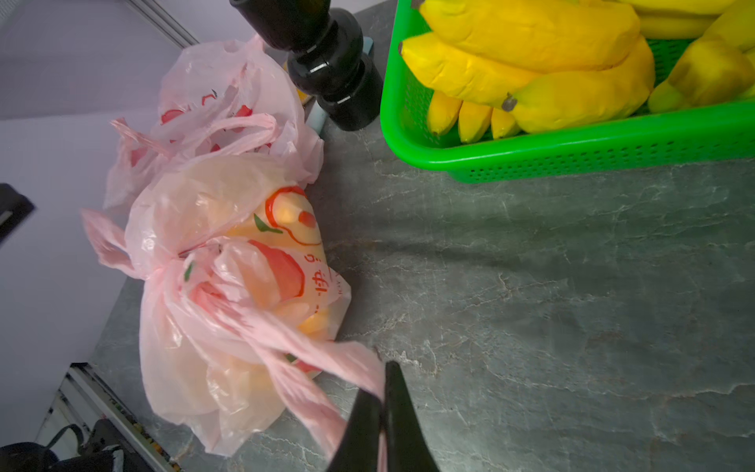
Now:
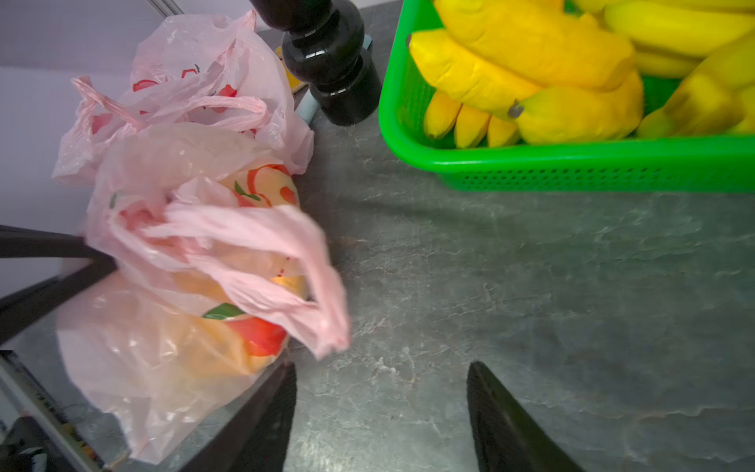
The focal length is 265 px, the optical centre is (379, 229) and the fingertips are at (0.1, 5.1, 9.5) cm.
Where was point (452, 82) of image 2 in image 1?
[447, 81]
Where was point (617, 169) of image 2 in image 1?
[625, 147]
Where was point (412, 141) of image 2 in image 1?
[414, 143]
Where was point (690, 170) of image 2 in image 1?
[706, 140]
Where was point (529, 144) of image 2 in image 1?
[529, 134]
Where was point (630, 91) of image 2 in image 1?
[638, 61]
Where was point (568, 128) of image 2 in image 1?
[565, 114]
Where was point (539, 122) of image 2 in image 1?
[534, 112]
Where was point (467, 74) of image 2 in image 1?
[461, 72]
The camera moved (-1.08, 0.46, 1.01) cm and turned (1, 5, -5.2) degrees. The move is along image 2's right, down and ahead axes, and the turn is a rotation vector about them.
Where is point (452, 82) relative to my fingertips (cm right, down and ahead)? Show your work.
Same point in image 1: (447, 81)
Lens distortion: small, but non-square pixels can throw off triangulation
Depth ≈ 18.6 cm
Right of the camera ≈ 5.1 cm
Down from the camera ≈ -9.6 cm
Offset = (right, down, depth) - fingertips = (5.1, -9.6, 18.6) - (0.1, 5.1, 9.5) = (5.0, -14.7, 9.1) cm
Between the fingers? no
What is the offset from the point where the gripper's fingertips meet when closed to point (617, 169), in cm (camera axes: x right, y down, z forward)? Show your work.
Same point in image 1: (625, 147)
Lens distortion: small
With the camera's turn undone = (625, 147) rotated by (-1, -5, 5.2) degrees = (590, 178)
Disparity in x = 590 - 617 = -27 px
Pixels from centre = 590 - 379 = 211 px
Depth = (focal length × move right - pixels from centre × move ahead) / disparity = (265 × (-1.08) - 211 × 1.01) / (-27) = (-286.2 - 213.11) / (-27) = -499.31 / (-27) = 18.5 cm
Right of the camera ≈ 16.7 cm
Down from the camera ≈ -3.9 cm
Offset = (right, down, depth) - fingertips = (16.7, -3.9, 18.5) - (0.1, 5.1, 9.5) = (16.6, -9.0, 9.0) cm
Between the fingers? no
